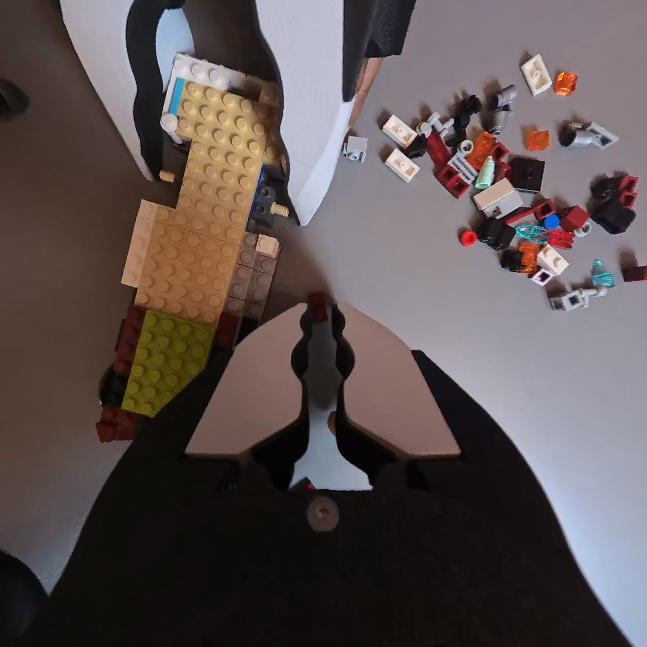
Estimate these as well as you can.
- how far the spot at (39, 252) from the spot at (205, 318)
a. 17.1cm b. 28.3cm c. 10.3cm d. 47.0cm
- c
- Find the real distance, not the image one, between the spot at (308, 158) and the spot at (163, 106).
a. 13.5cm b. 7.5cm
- b
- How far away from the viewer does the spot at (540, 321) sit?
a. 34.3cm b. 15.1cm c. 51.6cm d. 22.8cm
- b
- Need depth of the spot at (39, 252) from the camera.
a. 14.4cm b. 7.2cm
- a
